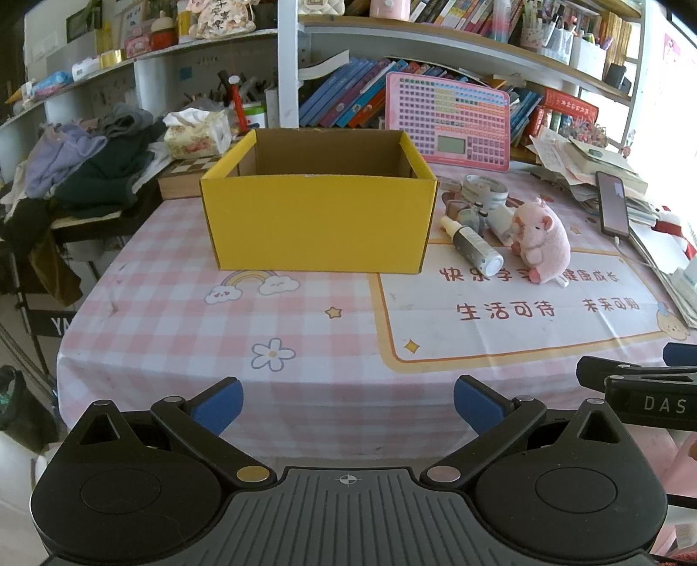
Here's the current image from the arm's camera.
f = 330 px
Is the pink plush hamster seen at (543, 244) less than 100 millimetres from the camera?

no

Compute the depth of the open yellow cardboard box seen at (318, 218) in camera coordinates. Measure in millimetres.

approx. 338 millimetres

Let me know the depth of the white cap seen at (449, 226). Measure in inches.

approx. 17.0 inches

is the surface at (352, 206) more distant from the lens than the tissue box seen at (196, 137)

no

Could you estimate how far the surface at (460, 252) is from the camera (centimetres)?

approx. 42.3 centimetres

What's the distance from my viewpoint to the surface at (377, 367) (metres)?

approx. 0.285 metres

